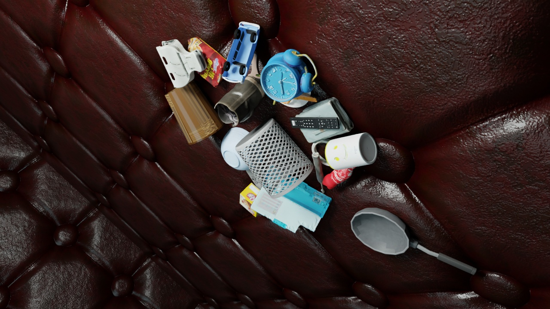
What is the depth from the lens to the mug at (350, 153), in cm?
100.6
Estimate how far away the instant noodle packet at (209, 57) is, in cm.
111.9
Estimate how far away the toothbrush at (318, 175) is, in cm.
116.8
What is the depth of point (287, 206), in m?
1.25
